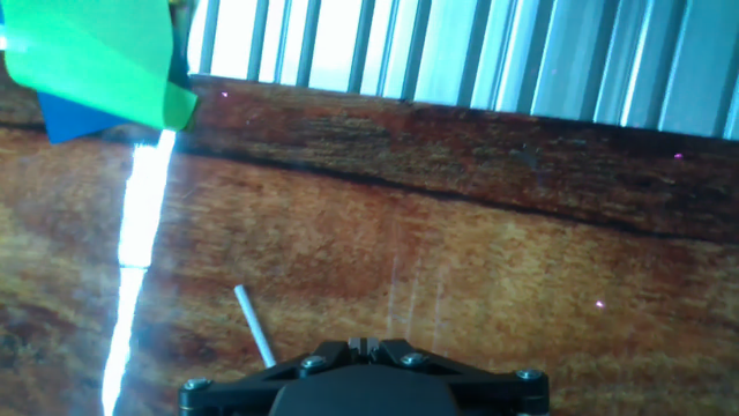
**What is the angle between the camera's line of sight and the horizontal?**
Approx. 75 degrees

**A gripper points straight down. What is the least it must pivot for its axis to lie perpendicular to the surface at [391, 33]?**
Approx. 1 degree

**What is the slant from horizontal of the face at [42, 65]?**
Approx. 1 degree

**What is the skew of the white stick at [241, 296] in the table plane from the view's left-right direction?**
Approx. 65 degrees

